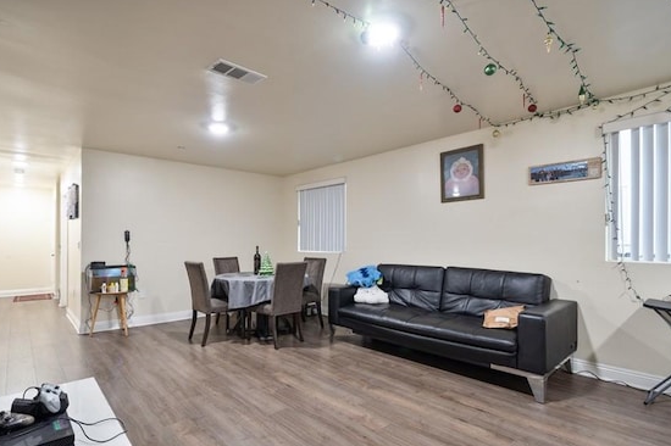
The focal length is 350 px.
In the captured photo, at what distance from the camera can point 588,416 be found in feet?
8.09

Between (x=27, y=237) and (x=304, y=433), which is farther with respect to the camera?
(x=27, y=237)

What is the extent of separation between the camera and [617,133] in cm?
322

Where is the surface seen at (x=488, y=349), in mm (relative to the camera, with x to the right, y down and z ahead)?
(1218, 1016, 2881)

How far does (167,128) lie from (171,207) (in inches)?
70.1

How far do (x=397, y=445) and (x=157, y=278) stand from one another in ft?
13.9

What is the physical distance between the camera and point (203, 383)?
285 cm

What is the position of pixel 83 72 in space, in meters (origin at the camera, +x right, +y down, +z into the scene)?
(-1.82, -1.08, 2.49)

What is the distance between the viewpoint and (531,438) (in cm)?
216

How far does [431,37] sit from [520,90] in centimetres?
125

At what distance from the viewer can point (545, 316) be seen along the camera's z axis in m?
2.69

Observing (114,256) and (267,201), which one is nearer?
(114,256)

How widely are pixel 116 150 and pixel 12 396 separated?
370 centimetres

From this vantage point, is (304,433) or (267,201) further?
(267,201)

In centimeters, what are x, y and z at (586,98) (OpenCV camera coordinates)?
(208, -104, 315)

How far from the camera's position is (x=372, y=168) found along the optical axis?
5.13 meters

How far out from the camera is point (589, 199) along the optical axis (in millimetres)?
3297

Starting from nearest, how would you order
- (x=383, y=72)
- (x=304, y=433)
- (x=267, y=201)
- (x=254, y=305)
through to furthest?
(x=304, y=433)
(x=383, y=72)
(x=254, y=305)
(x=267, y=201)

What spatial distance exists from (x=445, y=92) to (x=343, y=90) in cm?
84

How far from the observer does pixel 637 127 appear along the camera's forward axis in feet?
10.1

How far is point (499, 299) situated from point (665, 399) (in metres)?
1.30

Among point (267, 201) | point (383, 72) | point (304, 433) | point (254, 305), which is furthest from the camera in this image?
point (267, 201)

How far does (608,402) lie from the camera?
2681 millimetres
